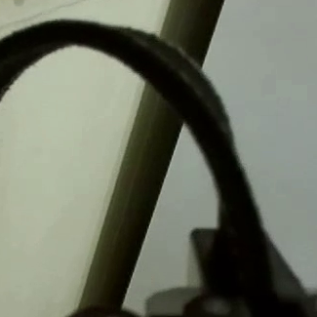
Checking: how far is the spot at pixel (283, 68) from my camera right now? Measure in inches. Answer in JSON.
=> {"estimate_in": 30.0}
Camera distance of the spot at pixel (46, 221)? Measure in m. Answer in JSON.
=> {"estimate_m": 0.619}
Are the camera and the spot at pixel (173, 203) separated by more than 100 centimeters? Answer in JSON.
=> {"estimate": false}
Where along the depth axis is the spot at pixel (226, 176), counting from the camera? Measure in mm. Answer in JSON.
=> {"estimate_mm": 143}
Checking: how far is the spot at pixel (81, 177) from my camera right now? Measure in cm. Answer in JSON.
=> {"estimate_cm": 68.3}
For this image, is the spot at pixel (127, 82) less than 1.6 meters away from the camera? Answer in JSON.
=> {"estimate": true}
